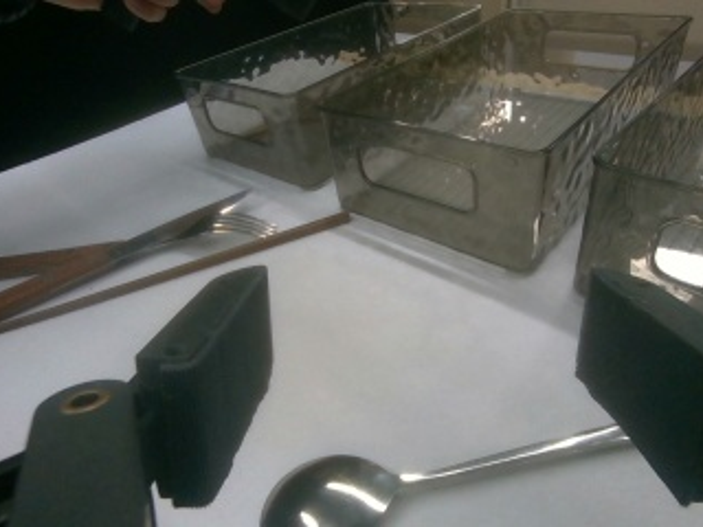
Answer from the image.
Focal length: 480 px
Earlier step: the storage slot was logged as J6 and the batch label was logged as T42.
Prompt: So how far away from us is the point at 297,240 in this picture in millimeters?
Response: 326 mm

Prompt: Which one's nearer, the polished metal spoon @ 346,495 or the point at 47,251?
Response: the polished metal spoon @ 346,495

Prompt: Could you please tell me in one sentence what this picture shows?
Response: A gripper's dark jaws are held over a white surface with cutlery and translucent grey bins on it.

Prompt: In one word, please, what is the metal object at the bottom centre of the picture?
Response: Spoon

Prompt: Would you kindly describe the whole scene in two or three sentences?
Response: Three translucent grey bins with textured sides and cut-out handles stand on a white surface. In front of them are a fork, other slender utensils and a shiny metal spoon. The dark jaws of a gripper reach in from the left and right, and part of a person's hand is visible at the top left.

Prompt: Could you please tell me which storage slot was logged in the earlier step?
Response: The storage slot was logged as J6.

